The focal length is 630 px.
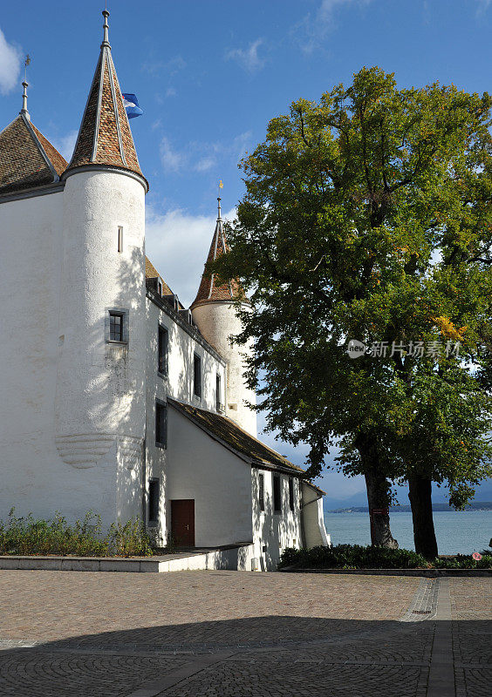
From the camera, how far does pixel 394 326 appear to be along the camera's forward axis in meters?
18.7

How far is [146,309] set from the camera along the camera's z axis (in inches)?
917

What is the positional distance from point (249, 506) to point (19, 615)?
47.7 ft

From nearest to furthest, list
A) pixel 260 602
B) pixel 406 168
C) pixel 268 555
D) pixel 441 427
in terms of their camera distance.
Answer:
pixel 260 602 < pixel 441 427 < pixel 406 168 < pixel 268 555

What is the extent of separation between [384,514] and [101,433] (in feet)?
31.4

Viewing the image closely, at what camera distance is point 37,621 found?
9516 mm

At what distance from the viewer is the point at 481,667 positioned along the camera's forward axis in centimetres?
675

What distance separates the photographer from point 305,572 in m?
19.2

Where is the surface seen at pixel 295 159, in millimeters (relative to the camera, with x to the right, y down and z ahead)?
(1670, -6431, 21484)

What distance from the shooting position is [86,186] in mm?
22094

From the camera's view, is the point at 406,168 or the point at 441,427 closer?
the point at 441,427

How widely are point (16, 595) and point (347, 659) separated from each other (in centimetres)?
742

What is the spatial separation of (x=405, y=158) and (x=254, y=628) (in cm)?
1666

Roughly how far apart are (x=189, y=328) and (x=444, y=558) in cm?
1452

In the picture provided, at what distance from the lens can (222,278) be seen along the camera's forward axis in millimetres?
24094

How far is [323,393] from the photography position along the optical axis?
19375 mm

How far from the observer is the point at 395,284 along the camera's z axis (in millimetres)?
19594

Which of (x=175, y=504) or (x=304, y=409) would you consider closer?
(x=304, y=409)

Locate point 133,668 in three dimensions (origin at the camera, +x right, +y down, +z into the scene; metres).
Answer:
(-1.21, 3.46, 6.84)

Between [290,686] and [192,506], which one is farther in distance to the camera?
[192,506]

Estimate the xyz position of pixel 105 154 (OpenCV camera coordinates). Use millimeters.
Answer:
(-5035, -6937, 22656)

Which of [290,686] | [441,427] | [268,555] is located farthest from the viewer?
[268,555]

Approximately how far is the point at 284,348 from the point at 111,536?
7.92m
